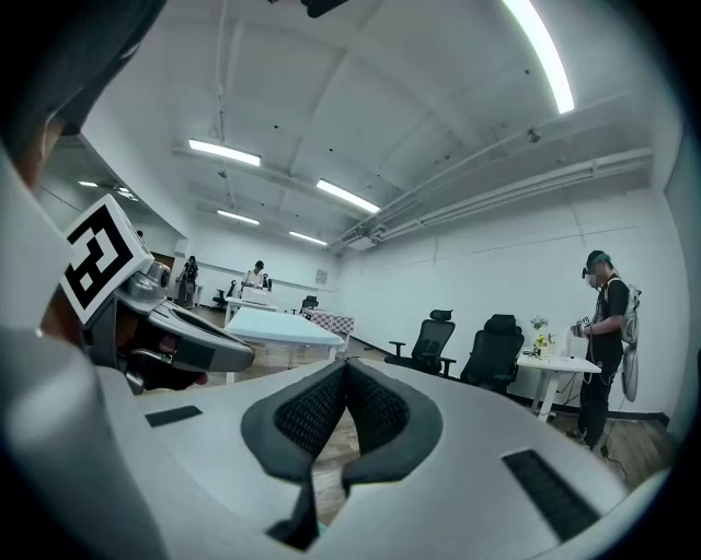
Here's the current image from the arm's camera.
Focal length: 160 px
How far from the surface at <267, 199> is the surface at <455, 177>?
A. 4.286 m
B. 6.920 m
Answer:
A.
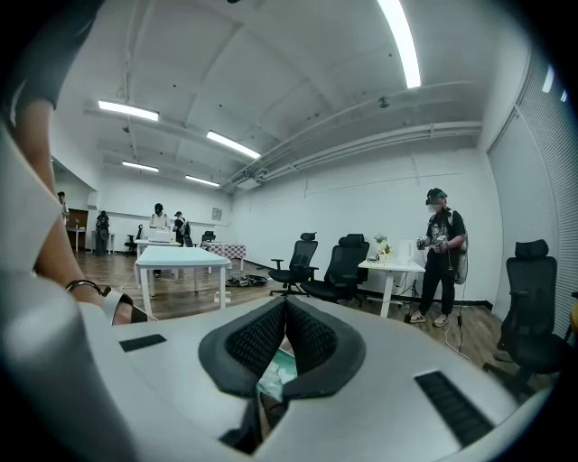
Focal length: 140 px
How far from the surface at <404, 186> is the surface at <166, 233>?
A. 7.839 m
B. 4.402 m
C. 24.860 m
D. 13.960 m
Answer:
B.
